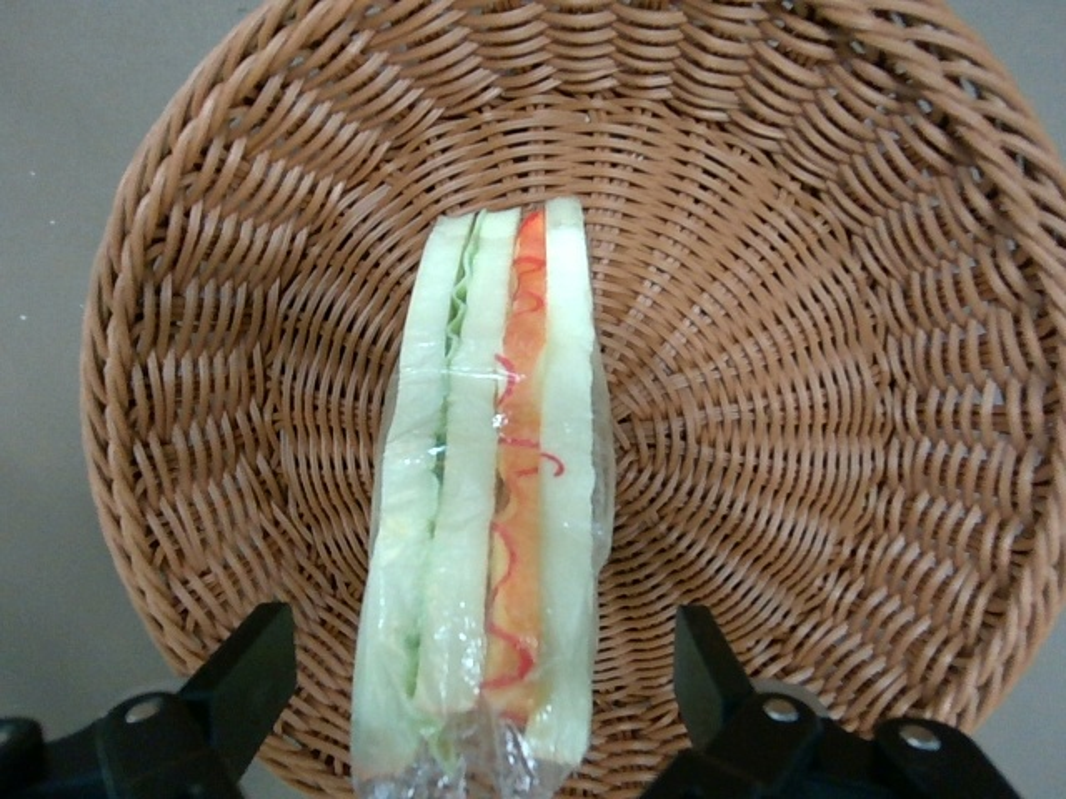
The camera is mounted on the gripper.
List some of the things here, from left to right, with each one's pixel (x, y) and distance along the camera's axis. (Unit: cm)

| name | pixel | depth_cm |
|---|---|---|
| plastic wrapped sandwich | [477, 643] | 12.6 |
| brown wicker basket | [826, 237] | 20.7 |

